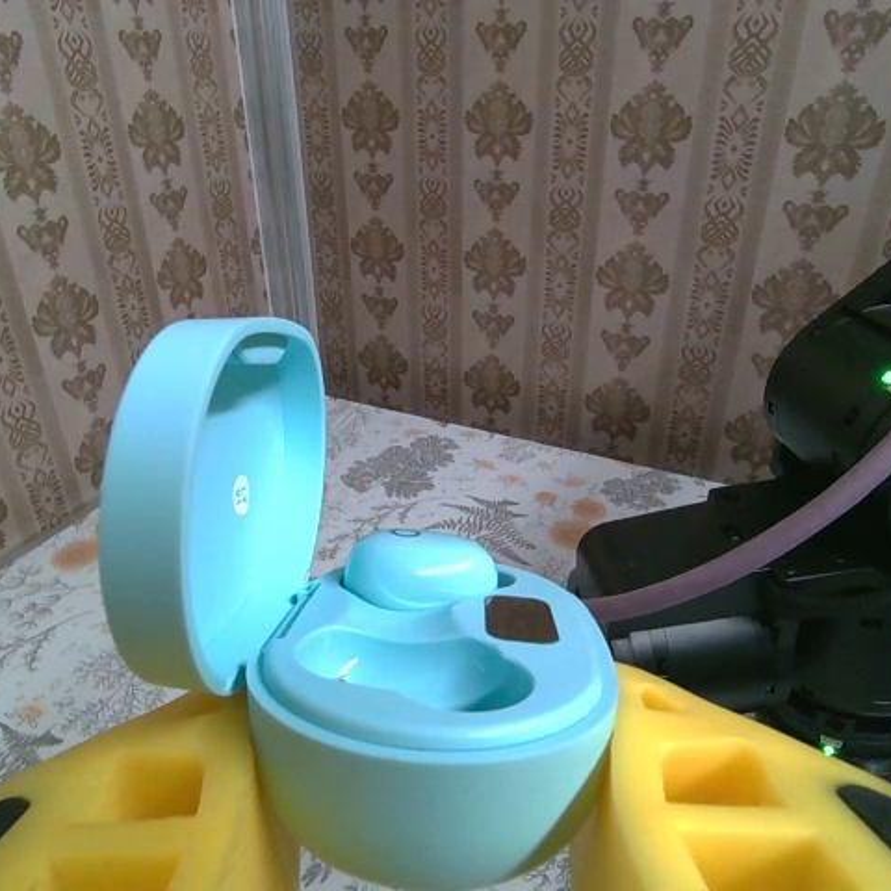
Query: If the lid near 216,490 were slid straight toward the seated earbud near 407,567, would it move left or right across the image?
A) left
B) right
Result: B
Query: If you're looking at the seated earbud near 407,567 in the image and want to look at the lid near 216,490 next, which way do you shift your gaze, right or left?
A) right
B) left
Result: B
